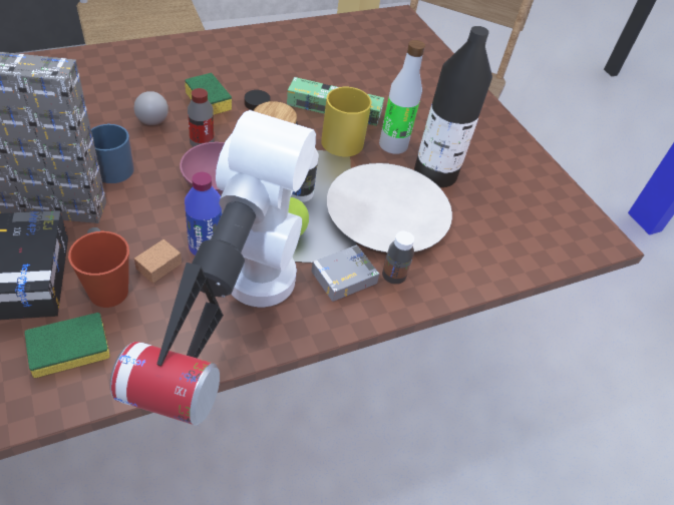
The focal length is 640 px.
I want to know how far the bottle at <200, 118> is from the camera.
a. 57.4 cm
b. 119.5 cm
b
I want to know how far the spot at pixel <593, 292> is from the camera.
a. 237.7 cm
b. 115.2 cm
a
I want to know how far the spot at pixel <197, 161> is from the camera.
a. 119.8 cm
b. 60.9 cm
c. 85.4 cm
d. 167.9 cm
a
I want to know how far the cup at <99, 260> is from the camera.
a. 46.5 cm
b. 210.9 cm
c. 449.3 cm
d. 99.0 cm
d
I want to know how far the box at <344, 273> is from the camera.
a. 256.9 cm
b. 401.9 cm
c. 164.2 cm
d. 105.0 cm
d
I want to know how far the spot at pixel <671, 205> is from the camera.
a. 93.9 cm
b. 405.5 cm
c. 152.9 cm
d. 249.0 cm
d
The spot at pixel <55, 134> — depth?
a. 357.3 cm
b. 95.1 cm
c. 184.3 cm
b
